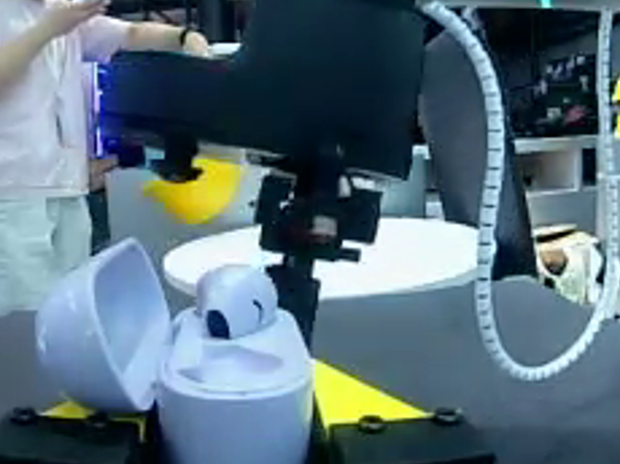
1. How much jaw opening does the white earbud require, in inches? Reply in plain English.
Somewhere near 0.6 inches.
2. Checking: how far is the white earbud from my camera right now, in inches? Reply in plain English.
Estimated at 3.8 inches.
